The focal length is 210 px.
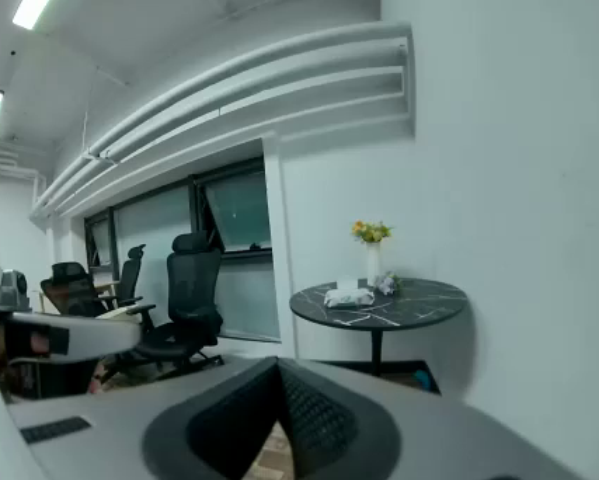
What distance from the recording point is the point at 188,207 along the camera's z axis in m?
2.07

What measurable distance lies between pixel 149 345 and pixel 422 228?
1.90 meters

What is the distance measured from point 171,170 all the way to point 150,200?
783 millimetres

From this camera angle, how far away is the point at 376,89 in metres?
1.32

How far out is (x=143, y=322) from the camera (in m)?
1.27

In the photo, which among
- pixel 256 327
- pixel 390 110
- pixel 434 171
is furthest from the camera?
pixel 256 327

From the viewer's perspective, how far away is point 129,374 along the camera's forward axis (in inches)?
48.43

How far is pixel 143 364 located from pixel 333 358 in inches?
58.51

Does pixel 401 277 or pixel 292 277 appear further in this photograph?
pixel 292 277

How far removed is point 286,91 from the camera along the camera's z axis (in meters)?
1.33

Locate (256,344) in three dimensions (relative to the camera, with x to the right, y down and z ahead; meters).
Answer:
(-0.409, 0.998, 1.844)

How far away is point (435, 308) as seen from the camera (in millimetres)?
660

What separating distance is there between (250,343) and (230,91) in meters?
2.11

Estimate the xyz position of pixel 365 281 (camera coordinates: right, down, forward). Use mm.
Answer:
(408, 251, 1262)

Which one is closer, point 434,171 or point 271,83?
point 434,171

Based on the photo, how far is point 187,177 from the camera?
6.533 ft

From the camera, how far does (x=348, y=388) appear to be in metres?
0.07

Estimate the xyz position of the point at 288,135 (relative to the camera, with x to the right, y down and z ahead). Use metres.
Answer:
(-0.076, -0.779, 1.501)

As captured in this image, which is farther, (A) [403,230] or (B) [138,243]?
(B) [138,243]

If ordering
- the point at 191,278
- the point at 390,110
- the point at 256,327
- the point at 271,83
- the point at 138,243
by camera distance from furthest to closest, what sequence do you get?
1. the point at 138,243
2. the point at 256,327
3. the point at 191,278
4. the point at 390,110
5. the point at 271,83

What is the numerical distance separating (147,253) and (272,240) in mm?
1862

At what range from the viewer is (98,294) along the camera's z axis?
1698 millimetres
